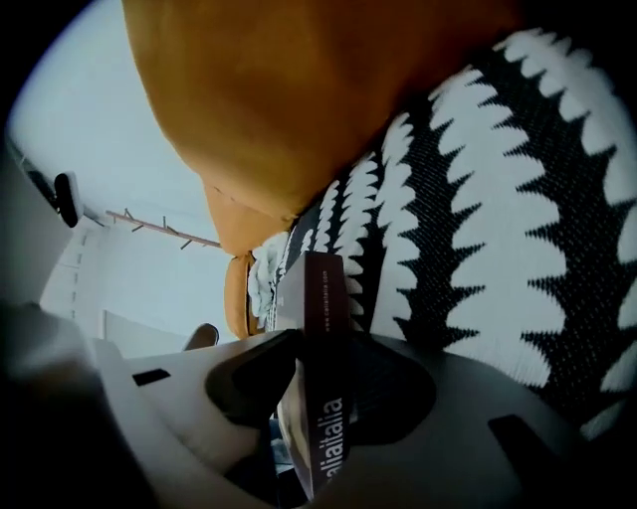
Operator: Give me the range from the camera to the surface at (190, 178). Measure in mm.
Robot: 549 mm.
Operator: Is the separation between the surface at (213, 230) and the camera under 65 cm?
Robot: No.
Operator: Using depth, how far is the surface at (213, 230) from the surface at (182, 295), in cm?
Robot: 90.2 cm.
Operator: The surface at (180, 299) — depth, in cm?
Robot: 124.8 cm.
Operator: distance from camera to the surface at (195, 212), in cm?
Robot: 83.5 cm.
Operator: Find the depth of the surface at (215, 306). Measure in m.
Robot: 1.464 m.
